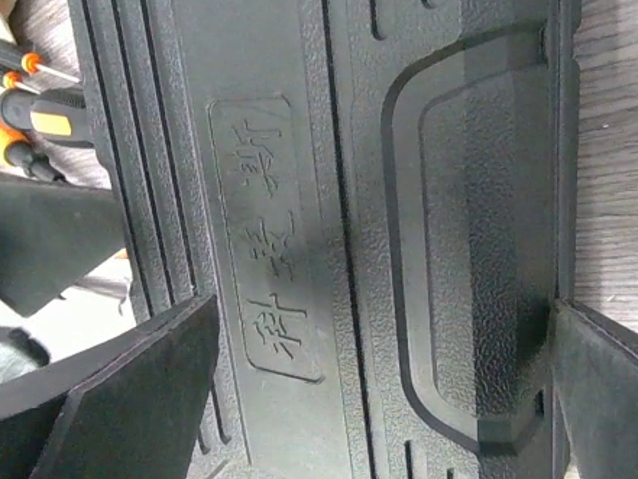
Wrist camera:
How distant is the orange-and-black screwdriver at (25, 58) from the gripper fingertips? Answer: 0.289 meters.
